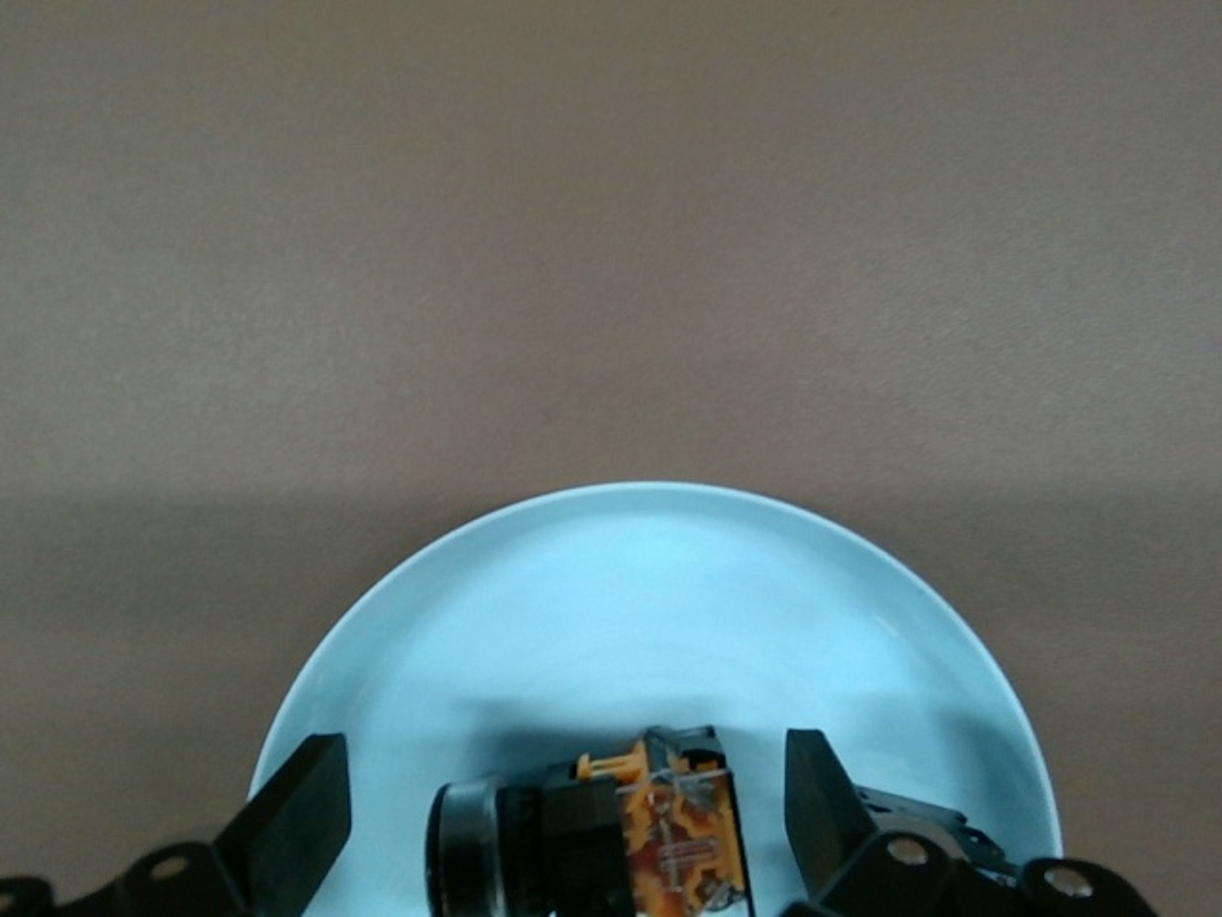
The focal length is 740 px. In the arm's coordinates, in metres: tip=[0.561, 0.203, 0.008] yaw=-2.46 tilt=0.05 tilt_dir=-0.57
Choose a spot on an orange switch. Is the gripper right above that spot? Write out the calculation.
Orange switch: pixel (650, 843)
Spot straight below the gripper: (570, 746)
Offset right in the image ≈ 0.017 m
Offset up in the image ≈ -0.012 m
Image right, in the arm's axes = (cos(yaw), sin(yaw)) = (cos(-2.46), sin(-2.46)) = (-0.777, -0.630)
Image up, in the arm's axes = (-sin(yaw), cos(yaw)) = (0.630, -0.777)
Move = offset right × image right + offset up × image up = 0.017 × (-0.777, -0.630) + (-0.012) × (0.630, -0.777) = (-0.021, -0.001) m
Goal = tip + move = (0.561, 0.203) + (-0.021, -0.001) = (0.540, 0.202) m
Length of the move = √((-0.021)² + (-0.001)²) = 0.021 m
Lined up (within 0.02 m)? 0.021 ≥ 0.02, so no
